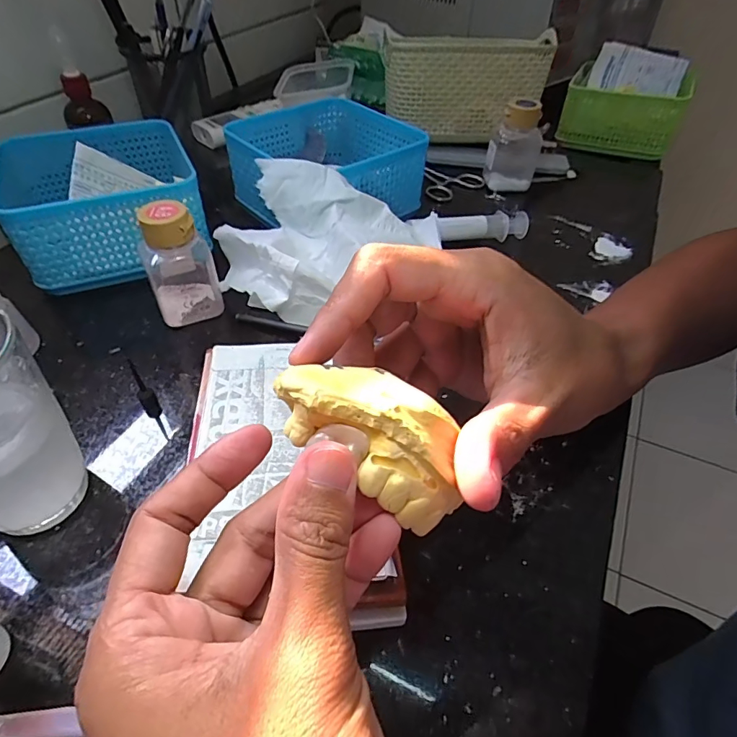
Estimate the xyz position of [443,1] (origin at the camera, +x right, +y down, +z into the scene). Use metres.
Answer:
(0.106, -0.533, 0.726)

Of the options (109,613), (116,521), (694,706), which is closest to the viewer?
(109,613)

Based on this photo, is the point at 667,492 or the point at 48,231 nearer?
the point at 48,231

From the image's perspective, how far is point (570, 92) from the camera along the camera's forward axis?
56.4cm

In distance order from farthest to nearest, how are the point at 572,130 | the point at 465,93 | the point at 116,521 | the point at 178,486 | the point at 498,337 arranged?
the point at 572,130, the point at 465,93, the point at 116,521, the point at 498,337, the point at 178,486

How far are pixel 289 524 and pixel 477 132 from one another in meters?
0.50

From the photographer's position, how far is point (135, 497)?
0.22 metres

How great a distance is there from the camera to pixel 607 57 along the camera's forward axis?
611 mm

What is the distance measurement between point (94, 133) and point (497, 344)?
0.40 metres

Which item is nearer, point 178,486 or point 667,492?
point 178,486

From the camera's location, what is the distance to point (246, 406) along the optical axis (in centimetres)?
23.6

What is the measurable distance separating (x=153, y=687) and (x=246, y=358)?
184 millimetres

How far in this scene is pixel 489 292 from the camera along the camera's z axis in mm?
164

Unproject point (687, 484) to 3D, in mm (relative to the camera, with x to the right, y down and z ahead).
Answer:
(414, 155, 605)

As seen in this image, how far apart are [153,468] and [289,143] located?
1.112 ft

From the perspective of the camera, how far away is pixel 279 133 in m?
0.44

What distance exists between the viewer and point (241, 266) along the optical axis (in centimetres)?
34.3

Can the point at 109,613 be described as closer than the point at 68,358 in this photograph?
Yes

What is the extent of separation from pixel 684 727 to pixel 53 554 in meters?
0.43

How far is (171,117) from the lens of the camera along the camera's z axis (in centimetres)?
54.8

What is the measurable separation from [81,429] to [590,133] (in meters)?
0.63

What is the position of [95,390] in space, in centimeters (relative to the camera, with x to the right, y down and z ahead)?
(-16.5, 1.4, 26.9)

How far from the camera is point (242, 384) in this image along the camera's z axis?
0.25 meters
